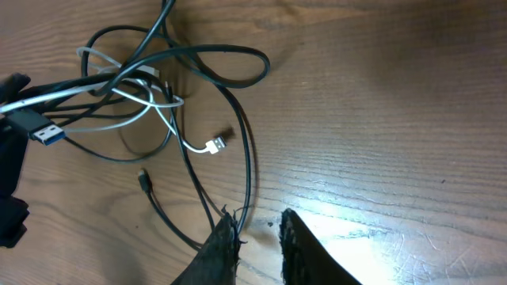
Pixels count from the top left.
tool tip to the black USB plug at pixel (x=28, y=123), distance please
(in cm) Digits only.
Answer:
17.7
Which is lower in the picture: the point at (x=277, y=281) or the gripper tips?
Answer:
the point at (x=277, y=281)
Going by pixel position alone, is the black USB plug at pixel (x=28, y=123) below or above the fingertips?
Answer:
above
